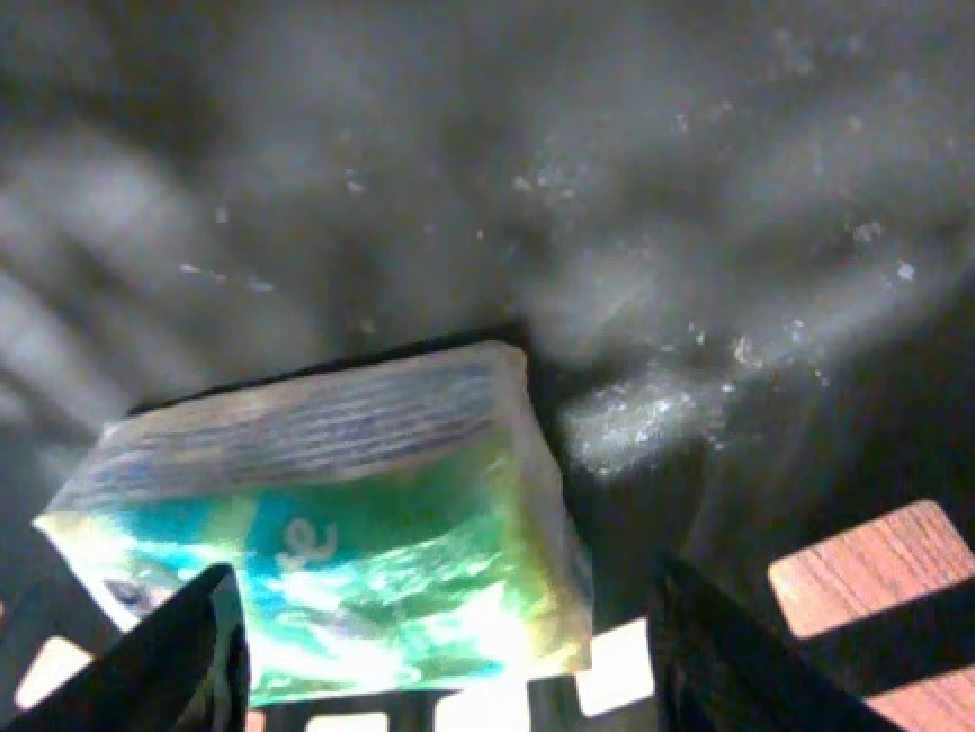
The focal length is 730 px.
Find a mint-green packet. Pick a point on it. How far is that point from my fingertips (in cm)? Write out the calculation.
Where the fingertips would meet: pixel (443, 600), depth: about 9.5 cm
Mint-green packet: pixel (354, 483), depth: about 9.6 cm
Forward = object depth - fingertip depth = 9.6 - 9.5 = 0.1 cm
Right of the fingertips: about -1.2 cm
Down from the fingertips: about -1.5 cm
Straight-line distance = sqrt(forward^2 + right^2 + down^2) = sqrt(0.1^2 + (-1.2)^2 + (-1.5)^2) = 1.9 cm
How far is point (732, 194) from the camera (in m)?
0.098
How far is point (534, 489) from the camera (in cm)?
10.1
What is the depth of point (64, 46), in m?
0.093
